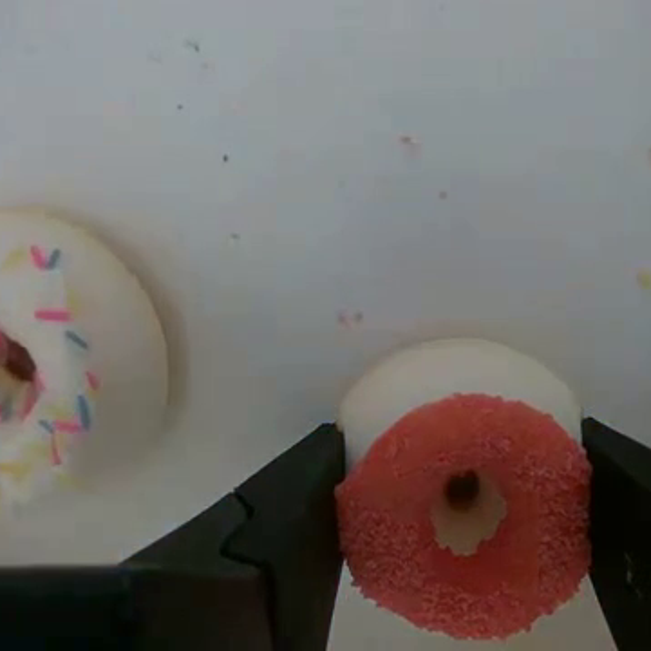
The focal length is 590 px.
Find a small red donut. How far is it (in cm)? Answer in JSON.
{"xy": [474, 597], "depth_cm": 8.6}
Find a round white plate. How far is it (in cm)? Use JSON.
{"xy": [362, 172], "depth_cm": 10.0}
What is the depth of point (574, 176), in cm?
10.0
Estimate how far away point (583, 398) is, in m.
0.105
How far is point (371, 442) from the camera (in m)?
0.085
